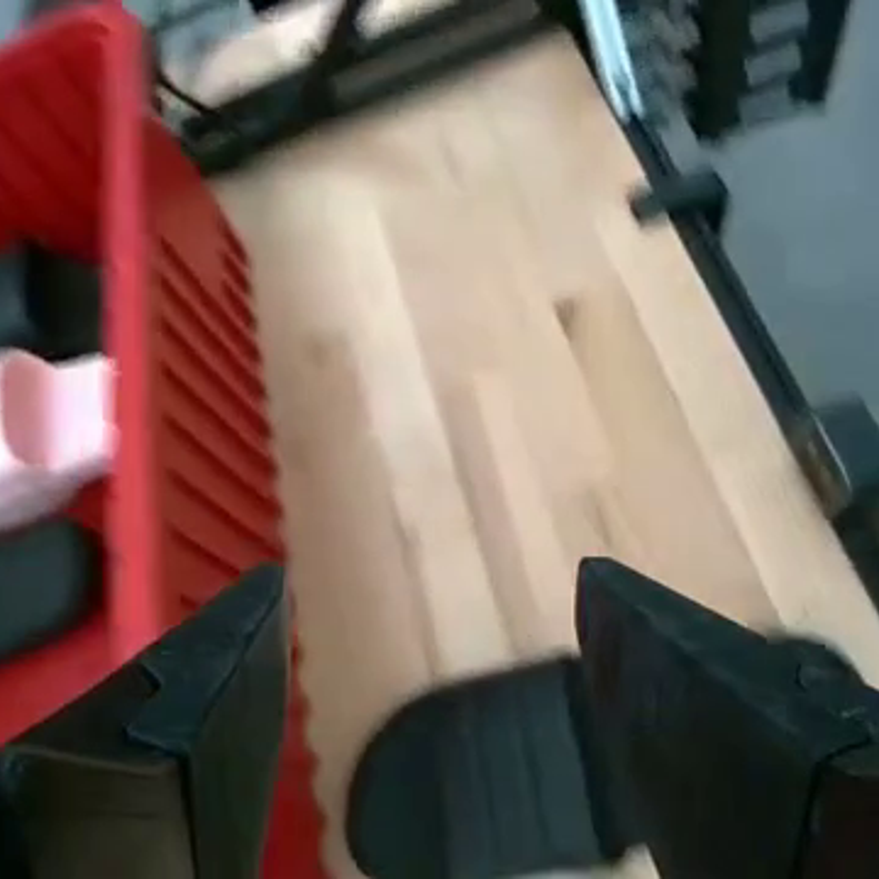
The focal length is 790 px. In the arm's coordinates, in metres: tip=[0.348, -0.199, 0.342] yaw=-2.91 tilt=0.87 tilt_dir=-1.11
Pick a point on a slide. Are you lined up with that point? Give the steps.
Slide: pixel (491, 770)
Spot straight below the gripper: (552, 778)
Error right in the image ≈ -0.028 m
Error up in the image ≈ 0.004 m
Image right, in the arm's axes = (cos(yaw), sin(yaw)) = (cos(-2.91), sin(-2.91)) = (-0.973, -0.230)
Image up, in the arm's axes = (-sin(yaw), cos(yaw)) = (0.230, -0.973)
Move = error right * image right + error up * image up = -0.028 * (-0.973, -0.230) + 0.004 * (0.230, -0.973) = (0.028, 0.003) m
Target = tip + move = (0.348, -0.199) + (0.028, 0.003) = (0.376, -0.196) m
Distance to move = sqrt(0.028^2 + 0.003^2) = 0.028 m
Lined up (within 0.02 m)? 0.028 >= 0.02, so no
